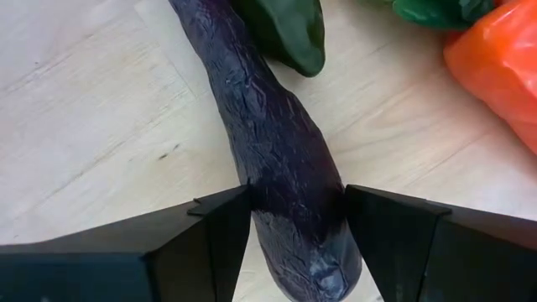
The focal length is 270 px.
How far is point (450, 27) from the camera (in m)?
0.113
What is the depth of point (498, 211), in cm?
14.0
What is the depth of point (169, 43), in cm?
11.7
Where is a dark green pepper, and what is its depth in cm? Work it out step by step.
Pixel: (437, 13)
Opposite edges: (398, 14), (484, 14)
Size in pixels = 484 - 398 = 86 px
Real size ≈ 3.3 cm
Distance from the camera = focal length * real size / size in pixels = 270 * 3.3 / 86 = 10.4 cm
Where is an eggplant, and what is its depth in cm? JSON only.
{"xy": [284, 162], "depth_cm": 9.4}
